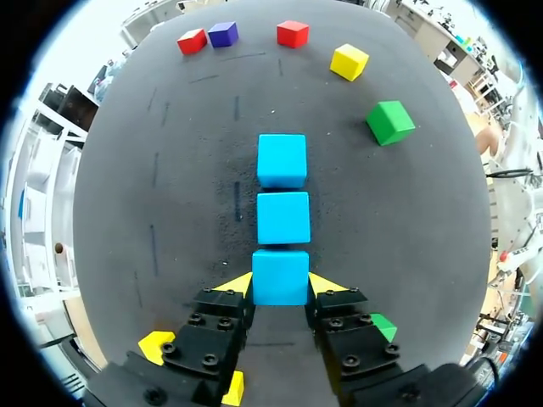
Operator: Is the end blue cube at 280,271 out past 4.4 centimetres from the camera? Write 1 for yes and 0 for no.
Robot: 1
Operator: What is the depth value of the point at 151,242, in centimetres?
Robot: Approx. 12.9 centimetres
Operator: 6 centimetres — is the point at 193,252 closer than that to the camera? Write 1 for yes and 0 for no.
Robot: 0
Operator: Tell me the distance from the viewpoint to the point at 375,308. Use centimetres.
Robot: Approx. 11.9 centimetres
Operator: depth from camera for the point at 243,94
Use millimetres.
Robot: Approx. 147 millimetres
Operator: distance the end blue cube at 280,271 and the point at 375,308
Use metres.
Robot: Approx. 0.102 metres
